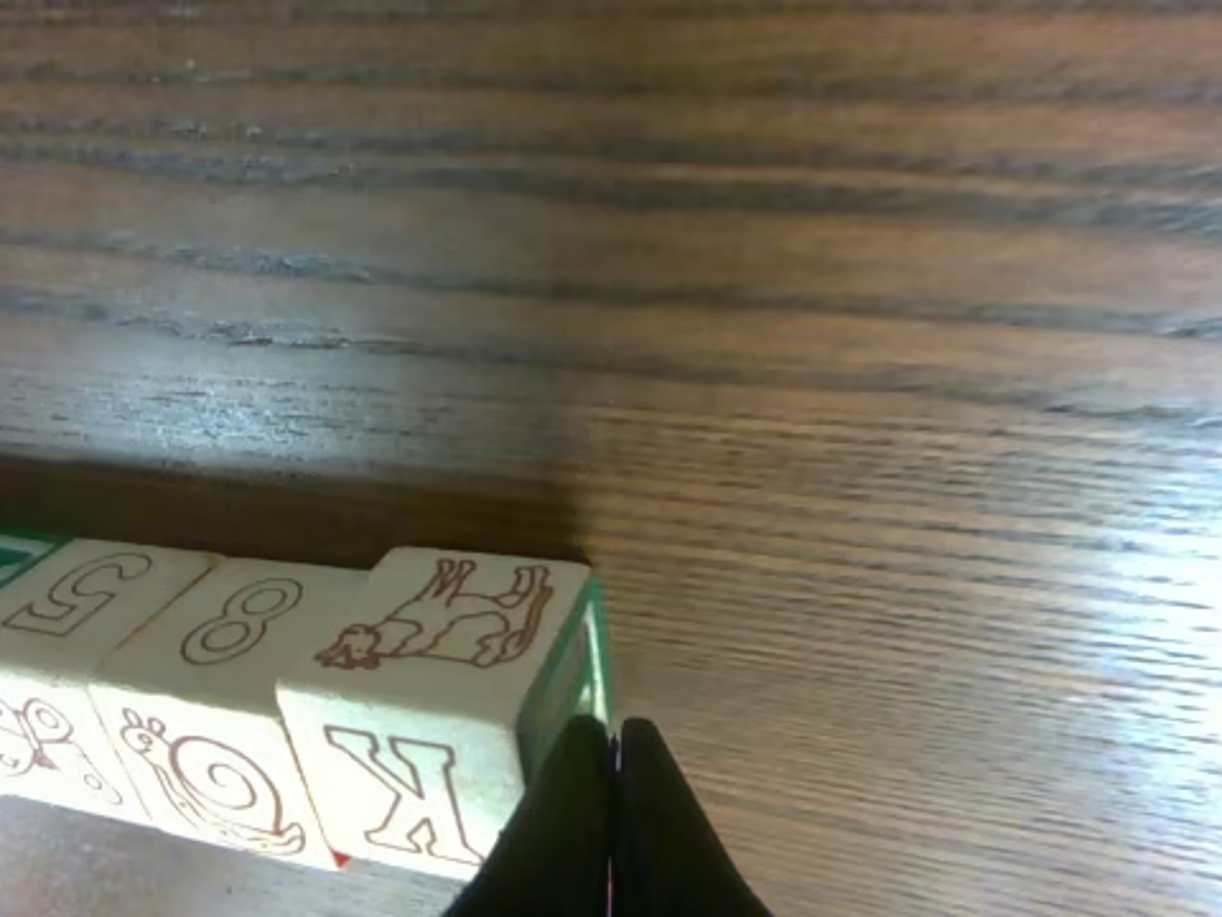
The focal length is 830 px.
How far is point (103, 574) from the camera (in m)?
0.126
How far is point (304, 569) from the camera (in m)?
0.123
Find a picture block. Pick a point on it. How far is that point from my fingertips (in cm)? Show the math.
Where the fingertips would meet: pixel (604, 760), depth ~ 9.5 cm
Picture block: pixel (436, 689), depth ~ 9.4 cm
Forward = object depth - fingertip depth = 9.4 - 9.5 = -0.1 cm
Right of the fingertips ~ -1.9 cm
Down from the fingertips ~ -0.8 cm
Total distance = sqrt(forward**2 + right**2 + down**2) = sqrt((-0.1)**2 + (-1.9)**2 + (-0.8)**2) = 2.1 cm
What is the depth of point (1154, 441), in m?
0.083
